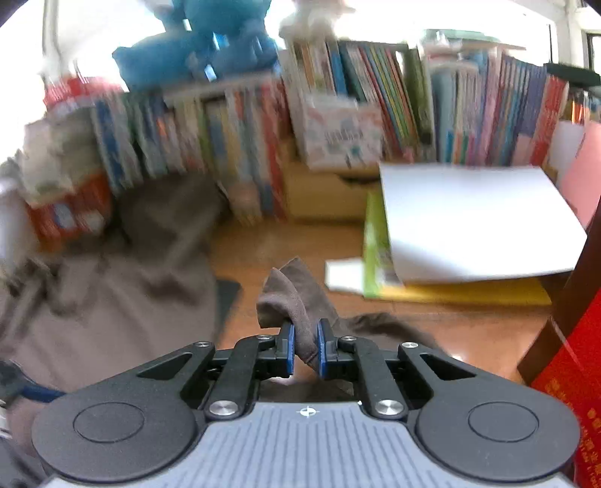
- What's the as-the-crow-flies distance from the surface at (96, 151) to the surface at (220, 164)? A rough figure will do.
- The distance separating the surface at (96, 151) and the surface at (220, 164) is roughly 28 cm.
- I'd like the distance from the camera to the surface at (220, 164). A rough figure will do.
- In camera coordinates, the surface at (220, 164) has a depth of 47 cm.
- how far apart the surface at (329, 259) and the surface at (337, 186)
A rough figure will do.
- Going straight from the surface at (329, 259) to the surface at (337, 186) covers 12 cm.
